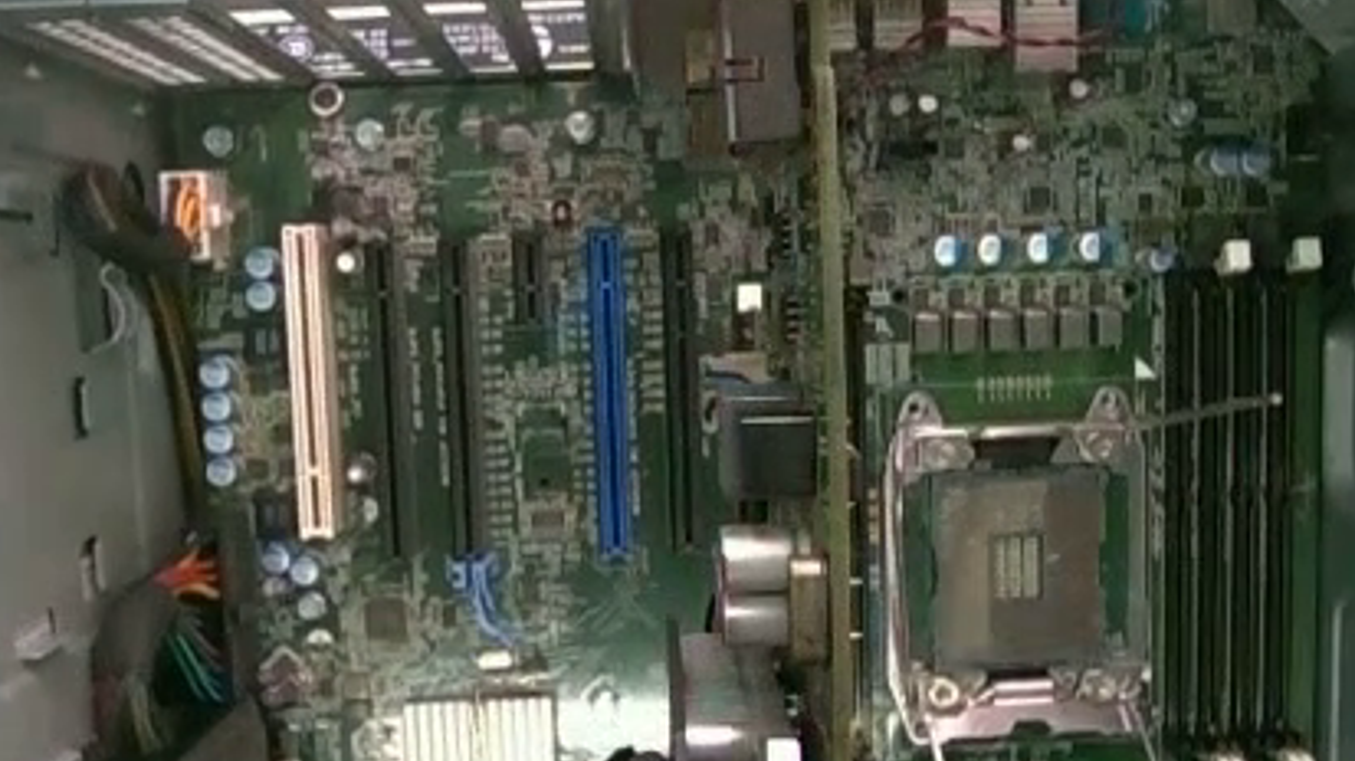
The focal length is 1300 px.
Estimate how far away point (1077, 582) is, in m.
0.374
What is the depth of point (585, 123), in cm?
35.8
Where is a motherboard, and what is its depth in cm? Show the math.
Location: (516, 362)
Edges: (208, 455), (1313, 455)
Apparent size = 1313 - 208 = 1105 px
Physical size ≈ 31.6 cm
Distance from the camera = focal length · physical size / apparent size = 1300 · 31.6 / 1105 = 37.2 cm
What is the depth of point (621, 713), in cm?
37.3
